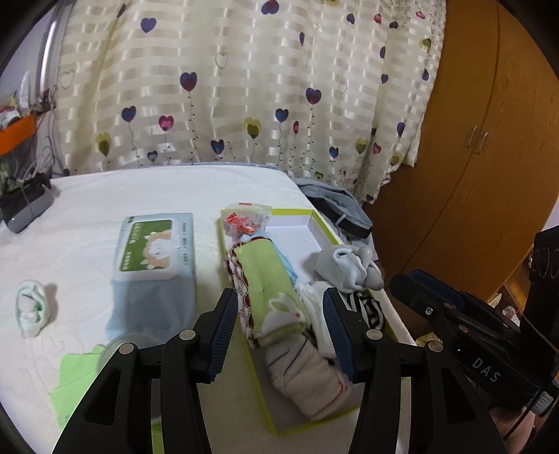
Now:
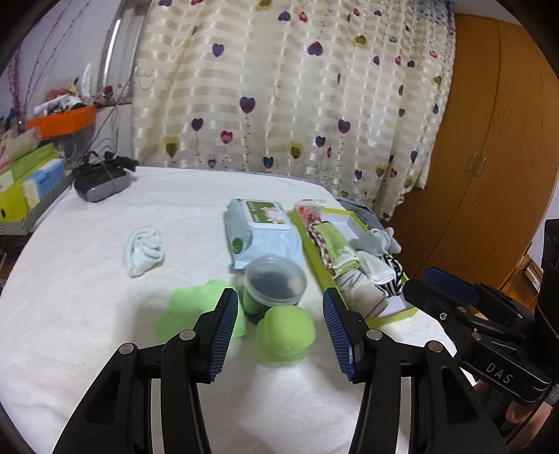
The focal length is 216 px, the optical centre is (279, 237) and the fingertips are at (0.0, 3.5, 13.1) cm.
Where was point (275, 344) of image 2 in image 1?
out of view
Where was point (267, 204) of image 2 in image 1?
[161, 223]
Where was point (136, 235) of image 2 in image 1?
[19, 291]
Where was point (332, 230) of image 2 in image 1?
[267, 256]
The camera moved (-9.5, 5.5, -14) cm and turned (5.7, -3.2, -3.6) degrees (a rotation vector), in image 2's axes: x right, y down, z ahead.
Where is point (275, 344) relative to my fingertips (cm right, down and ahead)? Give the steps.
Match in image 1: out of view, so can't triangulate
Depth ≈ 17.1 cm
Right of the camera ≈ -0.3 cm
Down from the camera ≈ 9.3 cm
Offset = (right, down, depth) - fingertips = (-0.3, 9.3, 17.1) - (0.0, 3.5, 13.1) = (-0.3, 5.8, 4.0) cm
Would the fingertips close on that exact spot? no
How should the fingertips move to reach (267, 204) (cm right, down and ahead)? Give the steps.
Match in image 1: (161, 223)
Lens distortion: too large to triangulate
Depth ≈ 35.8 cm
Right of the camera = (x - centre x) · depth / focal length = (267 - 279) · 35.8 / 216 = -2.0 cm
Down from the camera = (y - centre y) · depth / focal length = (204 - 237) · 35.8 / 216 = -5.5 cm
Offset = (right, down, depth) - fingertips = (-2.0, -5.5, 35.8) - (0.0, 3.5, 13.1) = (-2.0, -9.0, 22.7) cm
Would the fingertips close on that exact spot? no
